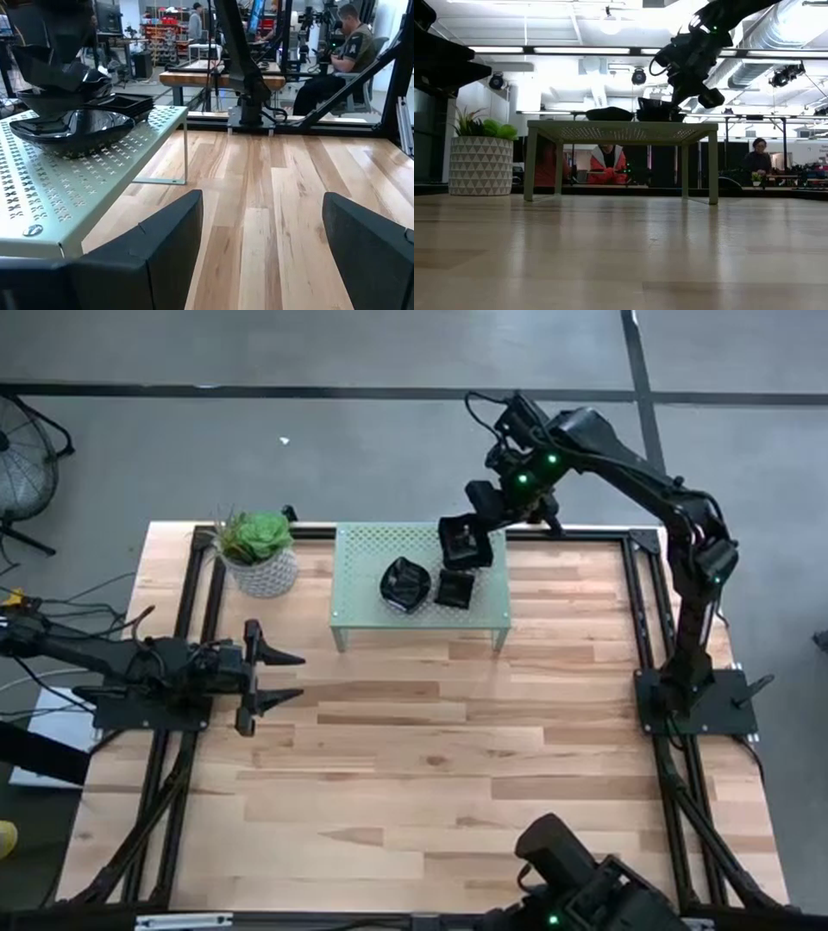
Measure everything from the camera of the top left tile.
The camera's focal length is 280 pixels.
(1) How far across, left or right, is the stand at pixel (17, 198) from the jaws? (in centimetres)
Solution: 17 centimetres to the left
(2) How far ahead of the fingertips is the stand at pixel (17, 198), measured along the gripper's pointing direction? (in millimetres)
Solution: around 76 millimetres
